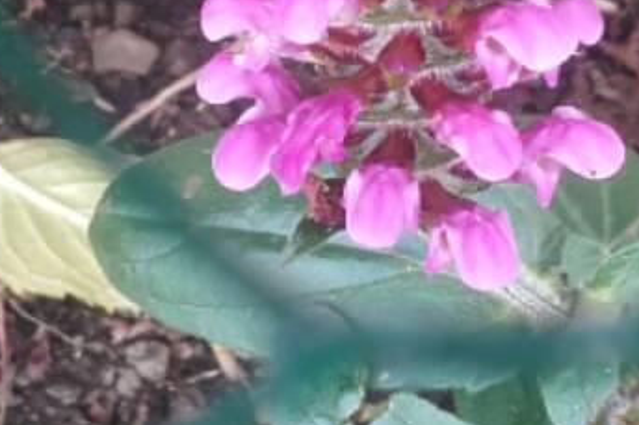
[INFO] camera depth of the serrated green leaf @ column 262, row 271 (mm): 307
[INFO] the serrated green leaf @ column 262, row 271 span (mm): 51
